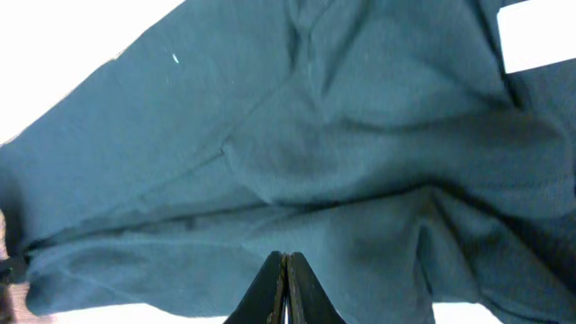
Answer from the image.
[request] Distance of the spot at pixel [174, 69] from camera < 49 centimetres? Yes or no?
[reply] Yes.
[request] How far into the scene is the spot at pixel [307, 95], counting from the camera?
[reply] Roughly 19.4 centimetres.
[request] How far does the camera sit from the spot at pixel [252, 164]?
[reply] Roughly 20.4 centimetres.
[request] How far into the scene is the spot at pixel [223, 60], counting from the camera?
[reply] Roughly 21.6 centimetres.
